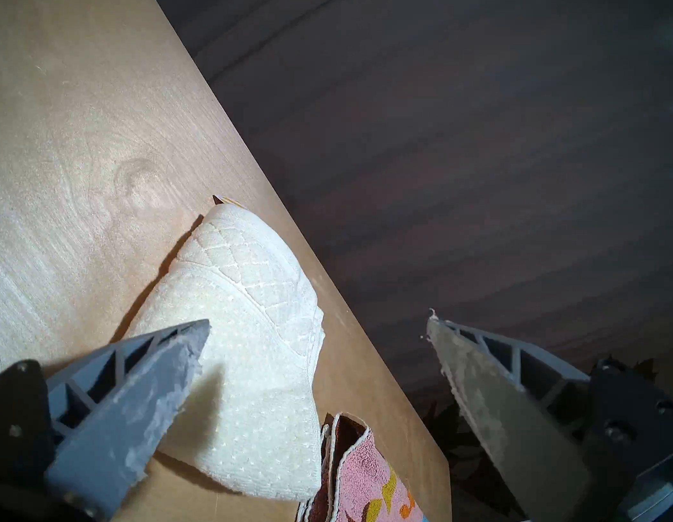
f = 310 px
- What is the distance between point x=462, y=444 and the cream towel at x=249, y=344, measured point to point? Reply in plain English.
- It's about 53.5 inches.
- Compare the cream towel at x=249, y=344 with point x=555, y=12: which one is closer to the camera? Reply in plain English.
- It's the cream towel at x=249, y=344.
- What distance separates point x=280, y=54 from point x=519, y=303? Reply in plain English.
- 44.1 inches or so.
- Say whether point x=280, y=54 is located less than 20 inches from the camera that shot this. Answer yes or no.
- No.
- How far is it from point x=497, y=374 over to point x=66, y=54? Reply in plain English.
- Estimated: 12.5 inches.
- Along the viewing direction, how far away is point x=462, y=444? Reply in plain English.
- 48.4 inches from the camera.
- the camera and point x=129, y=478 more than 1 inch apart? Answer yes or no.
- Yes.
- Point x=519, y=303 — depth? Reply in plain English.
- Somewhere near 43.0 inches.
